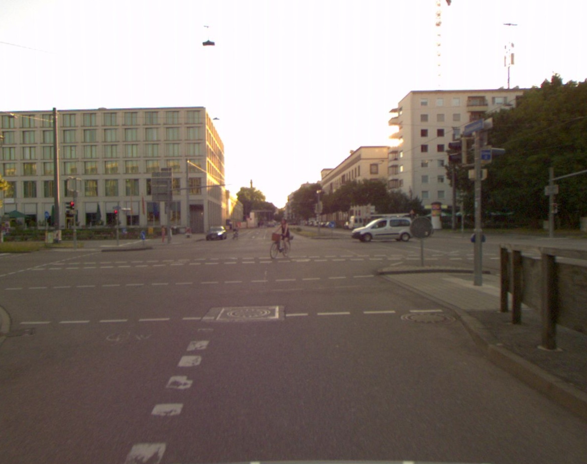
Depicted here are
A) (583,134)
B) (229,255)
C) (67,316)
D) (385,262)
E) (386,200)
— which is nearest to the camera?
(67,316)

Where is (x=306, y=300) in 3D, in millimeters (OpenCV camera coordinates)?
(209, 1423, 9406)

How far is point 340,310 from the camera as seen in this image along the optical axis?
26.9ft

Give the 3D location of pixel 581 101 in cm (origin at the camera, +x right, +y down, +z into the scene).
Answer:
(2849, -1298, 4827)

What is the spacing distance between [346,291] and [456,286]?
98.6 inches

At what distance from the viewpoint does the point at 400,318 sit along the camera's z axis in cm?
756

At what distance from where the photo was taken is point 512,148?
48934 mm

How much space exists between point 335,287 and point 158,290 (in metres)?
4.56

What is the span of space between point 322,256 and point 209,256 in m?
5.96

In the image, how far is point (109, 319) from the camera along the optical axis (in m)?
8.13

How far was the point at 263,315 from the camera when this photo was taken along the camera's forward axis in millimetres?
7937

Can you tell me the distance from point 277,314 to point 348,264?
27.6 feet

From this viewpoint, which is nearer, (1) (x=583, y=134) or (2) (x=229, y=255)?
(2) (x=229, y=255)

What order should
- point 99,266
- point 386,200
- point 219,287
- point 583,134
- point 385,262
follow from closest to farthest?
point 219,287 → point 385,262 → point 99,266 → point 583,134 → point 386,200

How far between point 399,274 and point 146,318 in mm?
7163

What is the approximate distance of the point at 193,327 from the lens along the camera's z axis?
7318mm

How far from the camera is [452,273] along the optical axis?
12.5 meters

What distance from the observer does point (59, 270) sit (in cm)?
1735

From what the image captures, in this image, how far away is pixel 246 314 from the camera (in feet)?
26.6

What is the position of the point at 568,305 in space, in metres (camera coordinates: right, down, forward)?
(2.61, 0.71, 4.60)

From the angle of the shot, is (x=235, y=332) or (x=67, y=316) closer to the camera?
(x=235, y=332)

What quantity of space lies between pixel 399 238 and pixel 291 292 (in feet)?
79.1

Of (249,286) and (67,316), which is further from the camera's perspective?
(249,286)
